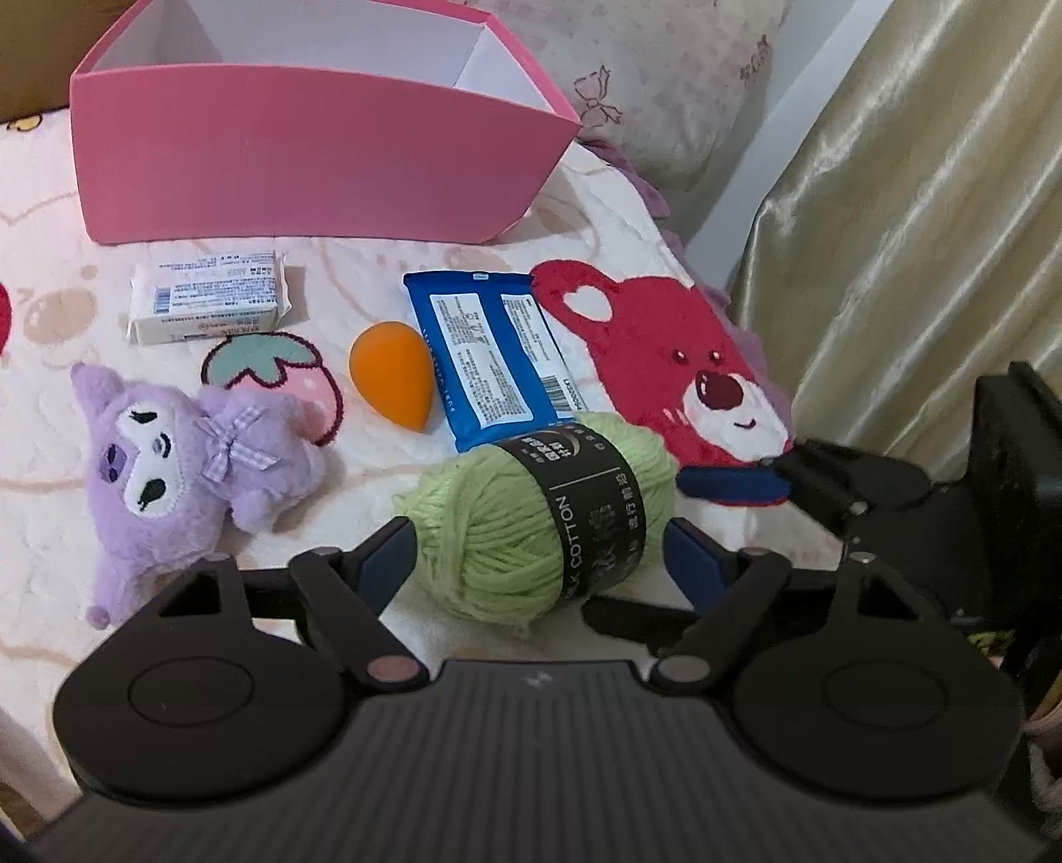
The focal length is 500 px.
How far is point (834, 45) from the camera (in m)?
0.59
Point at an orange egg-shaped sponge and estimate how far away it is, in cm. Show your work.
Location: (392, 376)
Edge pixels: (381, 414), (405, 324)
Size in the image = sqrt((405 - 381)^2 + (414 - 324)^2) = 93 px
Actual size: about 4.4 cm
Distance from the camera = focal length * actual size / size in the image = 500 * 4.4 / 93 = 23.7 cm
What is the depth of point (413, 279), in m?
0.27
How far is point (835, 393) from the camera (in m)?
0.66
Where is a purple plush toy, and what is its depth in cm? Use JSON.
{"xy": [171, 463], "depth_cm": 14.1}
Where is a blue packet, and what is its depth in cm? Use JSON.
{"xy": [503, 376], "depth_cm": 25.4}
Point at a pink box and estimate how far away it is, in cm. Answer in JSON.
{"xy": [219, 118], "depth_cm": 16.6}
